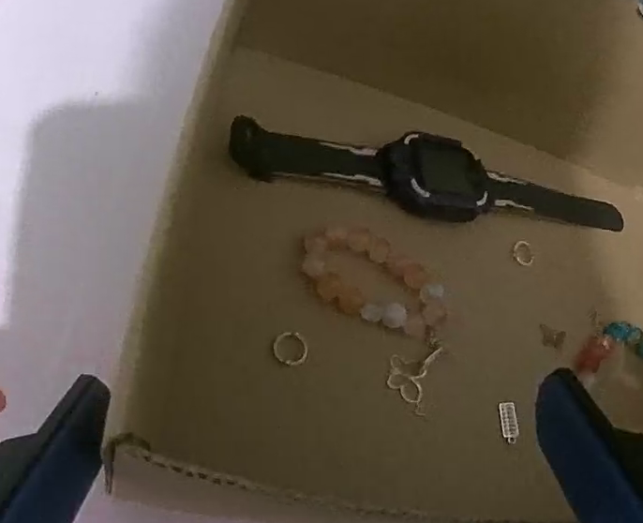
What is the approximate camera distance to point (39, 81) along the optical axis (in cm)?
21.8

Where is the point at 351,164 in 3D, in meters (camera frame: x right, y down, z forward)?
(0.013, -0.042, 0.248)

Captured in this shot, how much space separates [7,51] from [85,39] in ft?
0.125

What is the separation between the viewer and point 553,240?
11.18 inches

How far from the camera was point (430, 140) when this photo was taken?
260mm

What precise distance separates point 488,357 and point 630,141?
16.3 centimetres

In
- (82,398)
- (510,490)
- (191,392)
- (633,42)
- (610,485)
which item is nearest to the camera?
(610,485)

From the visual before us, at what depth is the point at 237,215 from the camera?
22.4 centimetres

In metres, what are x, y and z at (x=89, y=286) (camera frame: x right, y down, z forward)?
(-0.081, 0.009, 0.190)

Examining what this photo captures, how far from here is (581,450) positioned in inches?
3.47

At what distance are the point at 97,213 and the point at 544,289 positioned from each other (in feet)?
0.672

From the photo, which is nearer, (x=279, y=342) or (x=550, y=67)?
(x=279, y=342)

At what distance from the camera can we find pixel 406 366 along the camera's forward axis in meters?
0.220

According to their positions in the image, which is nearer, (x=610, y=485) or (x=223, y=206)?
(x=610, y=485)

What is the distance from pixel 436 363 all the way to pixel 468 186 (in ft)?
0.273

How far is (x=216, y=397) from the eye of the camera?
0.189 m

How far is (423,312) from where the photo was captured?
0.230m

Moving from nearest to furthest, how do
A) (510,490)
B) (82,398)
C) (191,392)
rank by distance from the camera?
(82,398) < (191,392) < (510,490)

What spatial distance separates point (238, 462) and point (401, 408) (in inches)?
2.59

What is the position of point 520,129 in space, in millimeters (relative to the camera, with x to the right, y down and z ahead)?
(109, -71, 296)

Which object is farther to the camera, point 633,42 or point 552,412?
point 633,42

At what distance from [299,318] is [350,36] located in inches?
5.29

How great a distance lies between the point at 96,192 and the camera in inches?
8.13
